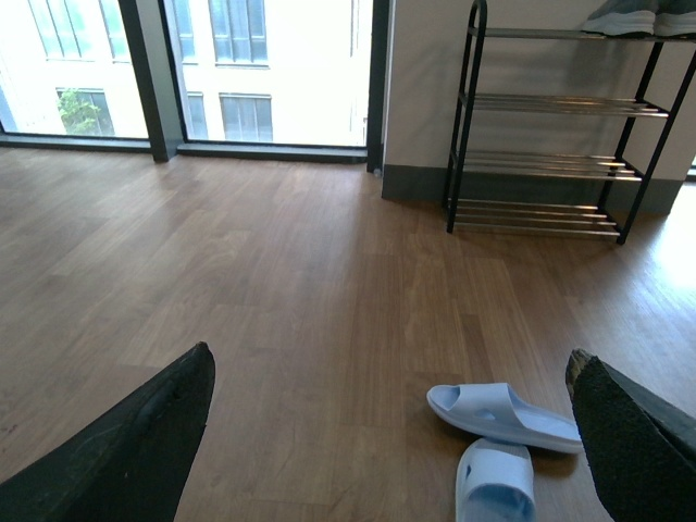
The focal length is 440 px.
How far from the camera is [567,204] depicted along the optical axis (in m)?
1.368

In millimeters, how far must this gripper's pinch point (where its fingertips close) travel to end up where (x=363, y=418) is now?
613

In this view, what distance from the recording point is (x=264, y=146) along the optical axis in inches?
71.73

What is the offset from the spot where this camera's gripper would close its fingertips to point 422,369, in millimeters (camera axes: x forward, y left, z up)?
(657, -124, -159)

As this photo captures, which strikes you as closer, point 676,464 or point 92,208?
point 676,464

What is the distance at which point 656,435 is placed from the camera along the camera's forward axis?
73 millimetres

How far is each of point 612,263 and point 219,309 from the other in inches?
36.76

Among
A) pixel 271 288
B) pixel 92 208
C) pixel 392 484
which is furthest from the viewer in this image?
pixel 92 208

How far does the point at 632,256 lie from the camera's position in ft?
3.562

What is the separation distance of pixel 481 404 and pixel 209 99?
177.4cm

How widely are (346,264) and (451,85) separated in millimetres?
626

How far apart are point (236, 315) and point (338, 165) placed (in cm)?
94.5

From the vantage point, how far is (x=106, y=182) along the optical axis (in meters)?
1.525

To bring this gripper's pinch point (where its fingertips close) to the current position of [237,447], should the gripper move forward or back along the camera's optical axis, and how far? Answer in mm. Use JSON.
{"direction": "forward", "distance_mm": 526}

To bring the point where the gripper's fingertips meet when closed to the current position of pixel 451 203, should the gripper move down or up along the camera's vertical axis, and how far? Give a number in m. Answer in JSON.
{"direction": "up", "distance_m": 0.196}

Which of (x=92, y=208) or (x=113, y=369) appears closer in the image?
(x=113, y=369)

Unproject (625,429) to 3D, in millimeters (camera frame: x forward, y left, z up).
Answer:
(80, -52, -30)

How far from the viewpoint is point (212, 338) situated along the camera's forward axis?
0.822 meters

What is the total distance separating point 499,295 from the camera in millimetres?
939

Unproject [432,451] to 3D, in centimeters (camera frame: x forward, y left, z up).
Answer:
(63.1, -12.5, -27.1)

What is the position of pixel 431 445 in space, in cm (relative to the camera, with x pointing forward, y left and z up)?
(63.9, -12.5, -26.5)

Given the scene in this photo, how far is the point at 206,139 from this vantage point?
1962mm

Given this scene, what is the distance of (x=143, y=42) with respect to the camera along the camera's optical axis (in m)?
1.553

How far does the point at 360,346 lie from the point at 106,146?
163.1 centimetres

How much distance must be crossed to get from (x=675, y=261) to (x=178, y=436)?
1300mm

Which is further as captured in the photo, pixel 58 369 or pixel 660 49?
pixel 660 49

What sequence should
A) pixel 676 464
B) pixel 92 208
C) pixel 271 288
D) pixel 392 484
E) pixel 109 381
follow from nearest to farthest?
pixel 676 464
pixel 392 484
pixel 109 381
pixel 271 288
pixel 92 208
